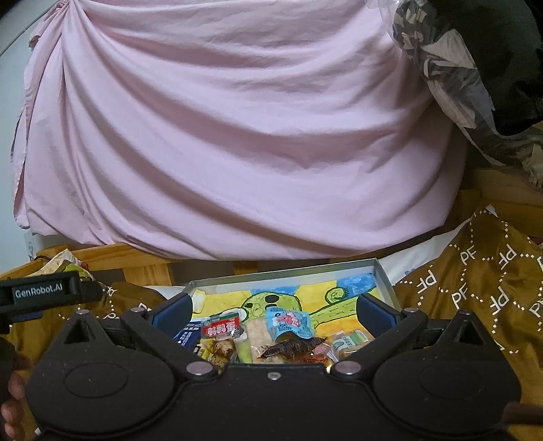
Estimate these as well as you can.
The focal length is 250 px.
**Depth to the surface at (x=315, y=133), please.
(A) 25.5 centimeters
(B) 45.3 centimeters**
B

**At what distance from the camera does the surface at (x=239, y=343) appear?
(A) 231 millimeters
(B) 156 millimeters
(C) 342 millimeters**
C

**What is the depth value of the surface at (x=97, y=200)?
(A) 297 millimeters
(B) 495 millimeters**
B

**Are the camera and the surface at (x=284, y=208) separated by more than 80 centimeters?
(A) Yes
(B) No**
B

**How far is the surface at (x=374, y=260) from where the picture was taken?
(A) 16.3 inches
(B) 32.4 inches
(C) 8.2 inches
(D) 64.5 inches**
A

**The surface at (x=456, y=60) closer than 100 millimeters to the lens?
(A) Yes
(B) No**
B

